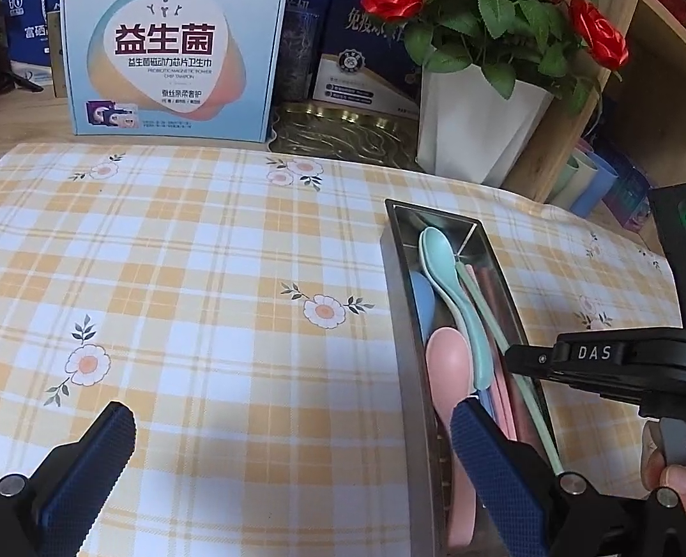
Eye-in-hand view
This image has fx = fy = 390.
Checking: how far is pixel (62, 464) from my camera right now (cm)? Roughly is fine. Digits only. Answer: 6
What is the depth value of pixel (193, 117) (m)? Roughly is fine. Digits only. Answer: 0.45
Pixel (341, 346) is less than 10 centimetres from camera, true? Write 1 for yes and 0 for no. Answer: 0
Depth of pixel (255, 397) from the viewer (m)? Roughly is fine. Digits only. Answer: 0.23
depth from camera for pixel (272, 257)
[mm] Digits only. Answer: 311
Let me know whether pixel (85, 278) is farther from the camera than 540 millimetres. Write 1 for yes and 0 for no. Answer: 0
